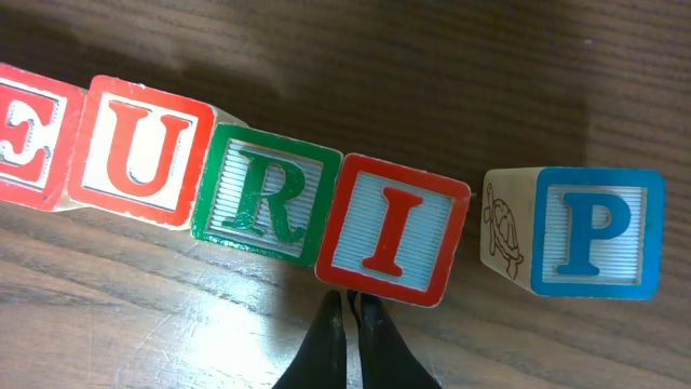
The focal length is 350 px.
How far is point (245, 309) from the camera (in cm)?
11.1
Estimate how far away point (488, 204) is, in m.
0.104
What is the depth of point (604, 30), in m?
0.107
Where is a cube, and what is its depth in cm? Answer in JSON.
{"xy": [270, 172], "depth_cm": 8.0}
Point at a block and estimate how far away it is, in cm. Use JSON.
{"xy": [572, 223], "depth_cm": 7.9}
